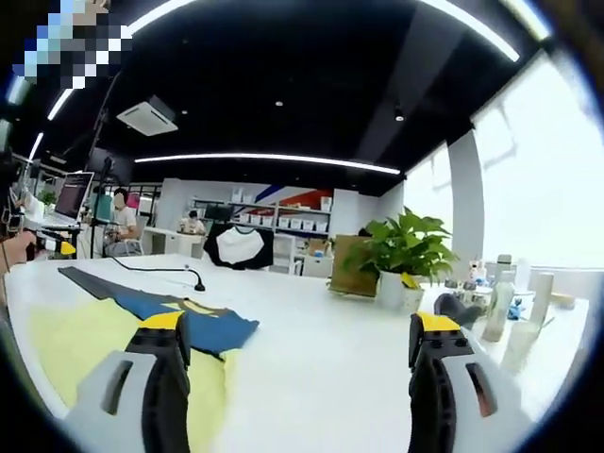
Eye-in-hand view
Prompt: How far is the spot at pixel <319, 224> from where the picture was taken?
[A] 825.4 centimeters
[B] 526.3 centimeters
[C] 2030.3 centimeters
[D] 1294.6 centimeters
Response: [B]

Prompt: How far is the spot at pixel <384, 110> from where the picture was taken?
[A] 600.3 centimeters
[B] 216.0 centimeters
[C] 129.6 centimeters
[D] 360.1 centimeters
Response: [B]

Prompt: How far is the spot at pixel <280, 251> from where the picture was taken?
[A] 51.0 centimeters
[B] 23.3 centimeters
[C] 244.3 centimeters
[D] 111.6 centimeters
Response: [C]

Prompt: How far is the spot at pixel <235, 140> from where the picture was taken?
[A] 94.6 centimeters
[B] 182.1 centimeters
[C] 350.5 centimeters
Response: [C]

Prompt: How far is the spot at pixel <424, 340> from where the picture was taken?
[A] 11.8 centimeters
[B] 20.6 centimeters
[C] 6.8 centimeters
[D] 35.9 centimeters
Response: [C]

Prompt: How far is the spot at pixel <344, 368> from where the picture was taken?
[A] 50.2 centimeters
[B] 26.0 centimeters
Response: [B]

